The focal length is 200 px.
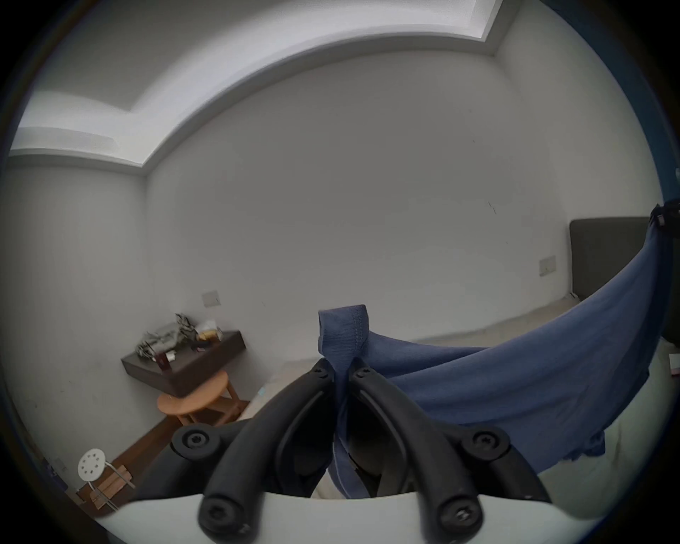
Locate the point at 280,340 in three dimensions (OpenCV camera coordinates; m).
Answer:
(-0.370, 0.418, 1.162)

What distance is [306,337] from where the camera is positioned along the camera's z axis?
3.695ft

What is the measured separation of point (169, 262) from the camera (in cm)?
126.8

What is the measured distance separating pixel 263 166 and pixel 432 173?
3.099 feet

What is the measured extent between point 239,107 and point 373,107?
953 millimetres

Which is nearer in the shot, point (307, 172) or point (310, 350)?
point (307, 172)

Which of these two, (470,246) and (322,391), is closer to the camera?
(322,391)

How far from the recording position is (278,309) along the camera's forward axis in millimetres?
1130

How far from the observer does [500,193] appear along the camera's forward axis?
0.82 metres

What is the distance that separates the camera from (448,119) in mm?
808

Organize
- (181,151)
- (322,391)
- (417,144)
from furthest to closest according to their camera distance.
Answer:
(181,151) > (417,144) > (322,391)

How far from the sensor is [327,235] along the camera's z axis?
40.17 inches

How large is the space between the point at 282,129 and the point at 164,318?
1868 mm

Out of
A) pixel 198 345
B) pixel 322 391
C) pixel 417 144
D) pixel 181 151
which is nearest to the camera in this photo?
pixel 322 391

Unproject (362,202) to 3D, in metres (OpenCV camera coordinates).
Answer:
(0.110, -0.354, 0.967)

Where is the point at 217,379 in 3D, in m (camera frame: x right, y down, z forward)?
(-0.648, 0.564, 0.839)

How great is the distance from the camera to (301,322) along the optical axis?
1.12 m

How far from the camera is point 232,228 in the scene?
1115mm

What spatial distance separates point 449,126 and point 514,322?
1.16 m

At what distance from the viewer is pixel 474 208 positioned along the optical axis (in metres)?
0.86

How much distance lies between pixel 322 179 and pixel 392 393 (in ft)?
3.50

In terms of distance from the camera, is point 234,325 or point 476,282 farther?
point 234,325

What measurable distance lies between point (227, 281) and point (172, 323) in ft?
2.73
